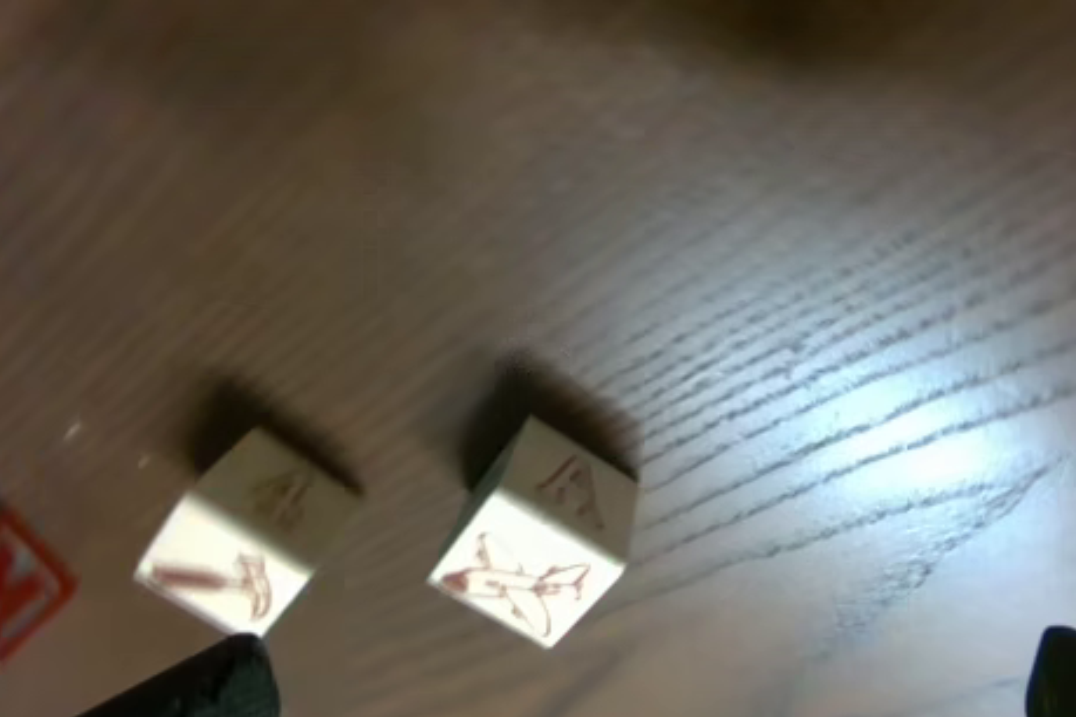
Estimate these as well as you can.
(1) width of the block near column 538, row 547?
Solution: approx. 32 mm
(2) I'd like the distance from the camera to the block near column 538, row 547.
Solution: approx. 146 mm
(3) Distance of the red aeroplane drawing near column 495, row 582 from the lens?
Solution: approx. 152 mm
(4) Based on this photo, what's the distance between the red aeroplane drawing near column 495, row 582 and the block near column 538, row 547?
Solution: approx. 14 mm
